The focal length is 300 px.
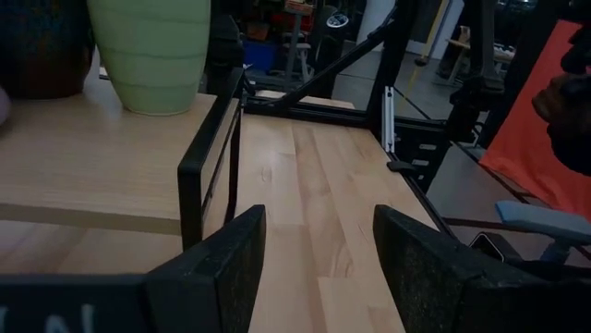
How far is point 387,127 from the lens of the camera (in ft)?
2.151

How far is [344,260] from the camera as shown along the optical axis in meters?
0.354

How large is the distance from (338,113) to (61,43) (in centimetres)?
57.6

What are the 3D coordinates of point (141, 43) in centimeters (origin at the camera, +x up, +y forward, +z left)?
(8.7, 20.6, 10.8)

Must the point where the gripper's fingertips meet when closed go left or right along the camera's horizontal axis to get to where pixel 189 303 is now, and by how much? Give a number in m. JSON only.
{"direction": "left", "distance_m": 0.027}

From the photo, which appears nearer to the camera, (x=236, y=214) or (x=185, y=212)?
(x=185, y=212)

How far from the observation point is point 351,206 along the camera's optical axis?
0.447 metres

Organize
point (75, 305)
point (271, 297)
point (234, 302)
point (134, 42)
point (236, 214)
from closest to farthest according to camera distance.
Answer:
point (75, 305)
point (234, 302)
point (134, 42)
point (271, 297)
point (236, 214)

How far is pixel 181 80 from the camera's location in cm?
23.8

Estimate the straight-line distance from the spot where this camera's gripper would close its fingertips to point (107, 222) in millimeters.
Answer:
118

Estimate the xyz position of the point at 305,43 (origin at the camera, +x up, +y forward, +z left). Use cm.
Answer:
(121.5, 289.2, -7.3)

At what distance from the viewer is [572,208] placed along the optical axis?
2095 mm

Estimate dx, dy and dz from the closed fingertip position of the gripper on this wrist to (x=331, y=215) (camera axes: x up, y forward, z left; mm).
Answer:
(-45, 312, -38)

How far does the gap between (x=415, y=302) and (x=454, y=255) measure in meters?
0.019

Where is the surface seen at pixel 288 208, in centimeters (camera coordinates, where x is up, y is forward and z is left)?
(-5.4, 41.6, 1.3)

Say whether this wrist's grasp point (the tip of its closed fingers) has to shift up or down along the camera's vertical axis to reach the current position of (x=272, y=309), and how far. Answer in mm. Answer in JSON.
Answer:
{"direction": "down", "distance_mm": 113}

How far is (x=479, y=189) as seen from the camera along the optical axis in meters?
2.372

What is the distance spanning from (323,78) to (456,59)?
14.048ft

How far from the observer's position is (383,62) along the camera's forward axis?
0.652 meters

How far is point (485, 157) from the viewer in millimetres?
2781

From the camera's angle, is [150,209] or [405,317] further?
[150,209]

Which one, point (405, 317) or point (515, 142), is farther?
point (515, 142)

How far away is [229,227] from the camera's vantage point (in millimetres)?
86

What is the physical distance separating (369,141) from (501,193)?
2281 millimetres

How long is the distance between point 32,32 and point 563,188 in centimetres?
289.0

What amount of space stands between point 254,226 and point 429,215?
0.438m

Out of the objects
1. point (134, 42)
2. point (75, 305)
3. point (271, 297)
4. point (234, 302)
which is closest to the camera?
point (75, 305)
